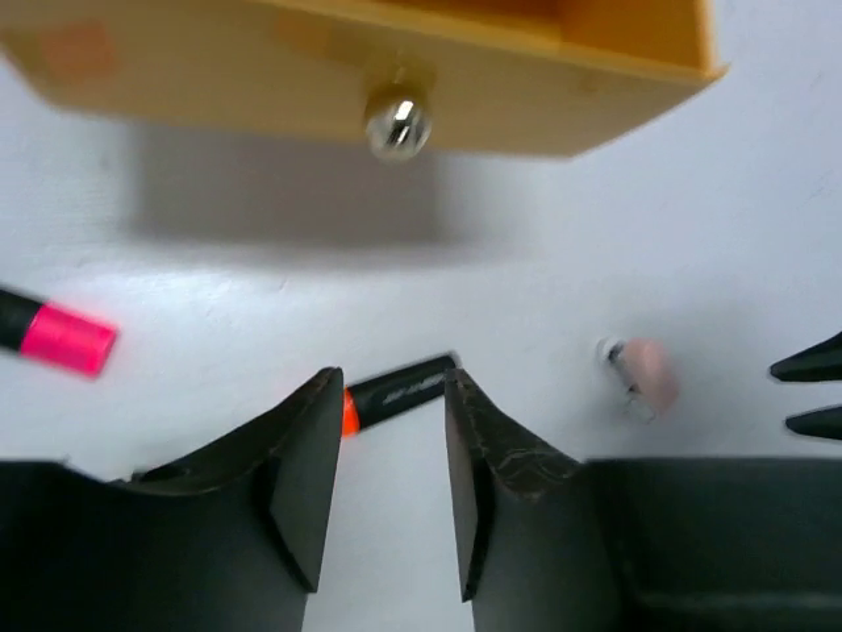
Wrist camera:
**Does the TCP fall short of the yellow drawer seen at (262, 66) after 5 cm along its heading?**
Yes

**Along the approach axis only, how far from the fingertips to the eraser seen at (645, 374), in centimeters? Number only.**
10.8

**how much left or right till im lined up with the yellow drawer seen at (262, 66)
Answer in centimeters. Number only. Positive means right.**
-3.9

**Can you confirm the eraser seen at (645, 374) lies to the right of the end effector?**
Yes

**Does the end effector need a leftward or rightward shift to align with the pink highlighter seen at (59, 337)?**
left

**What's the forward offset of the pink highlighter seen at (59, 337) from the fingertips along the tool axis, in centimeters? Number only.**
6.1

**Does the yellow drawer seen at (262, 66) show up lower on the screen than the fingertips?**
No

